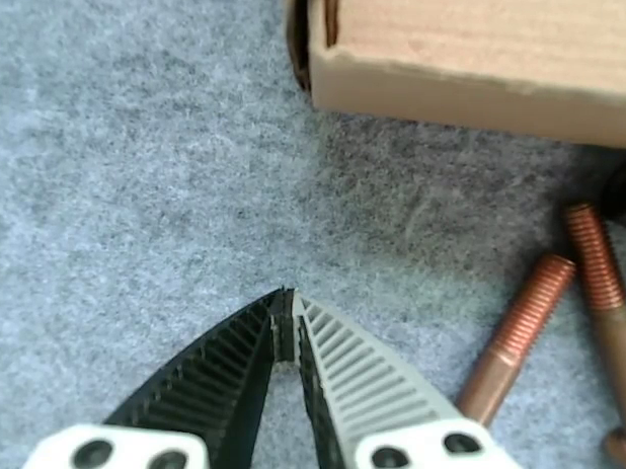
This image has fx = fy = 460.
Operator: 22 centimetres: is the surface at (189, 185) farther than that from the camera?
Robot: No
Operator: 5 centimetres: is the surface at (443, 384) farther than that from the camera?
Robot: Yes
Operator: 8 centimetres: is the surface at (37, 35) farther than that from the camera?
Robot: Yes
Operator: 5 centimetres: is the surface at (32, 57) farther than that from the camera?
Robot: Yes
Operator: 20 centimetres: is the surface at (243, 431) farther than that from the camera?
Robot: No
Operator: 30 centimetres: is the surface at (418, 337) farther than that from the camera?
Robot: No
